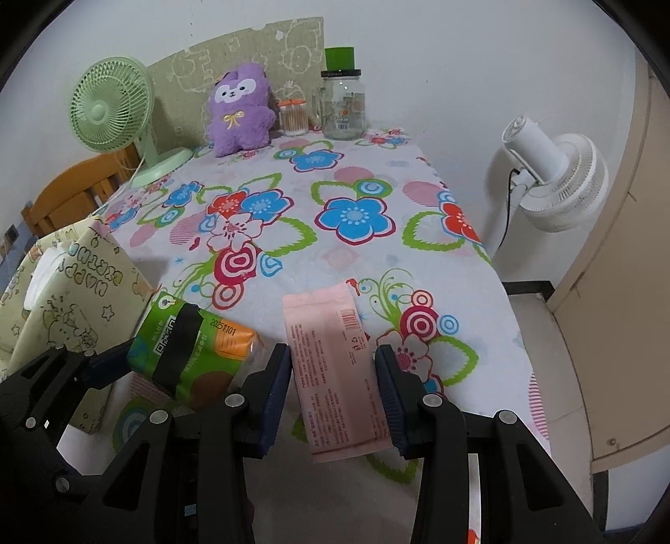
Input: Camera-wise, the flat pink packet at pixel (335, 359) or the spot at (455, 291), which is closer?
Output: the flat pink packet at pixel (335, 359)
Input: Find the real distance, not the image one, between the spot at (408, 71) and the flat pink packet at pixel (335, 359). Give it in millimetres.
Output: approx. 616 millimetres
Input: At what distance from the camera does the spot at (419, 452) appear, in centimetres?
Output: approx. 6.5 centimetres
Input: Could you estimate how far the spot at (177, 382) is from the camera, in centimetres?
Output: approx. 10.5 centimetres
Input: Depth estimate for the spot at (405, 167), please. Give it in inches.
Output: approx. 13.2 inches
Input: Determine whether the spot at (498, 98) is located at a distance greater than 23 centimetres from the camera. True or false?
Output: true
